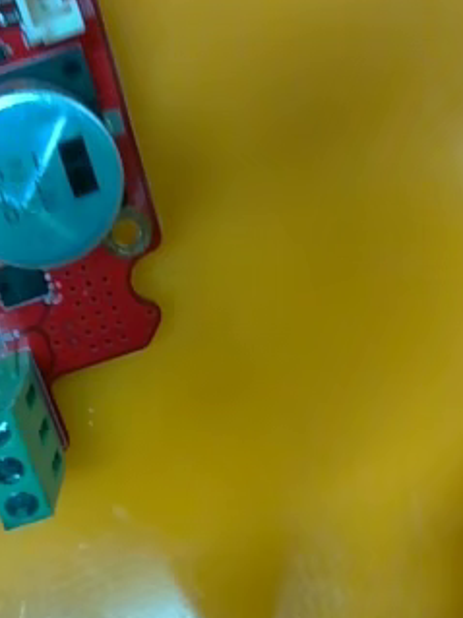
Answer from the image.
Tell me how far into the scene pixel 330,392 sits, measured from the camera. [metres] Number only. 0.108
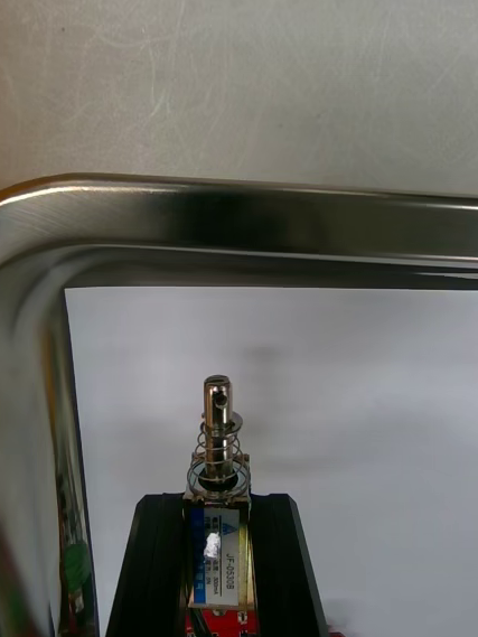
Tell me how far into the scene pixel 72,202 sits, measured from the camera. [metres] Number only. 0.068
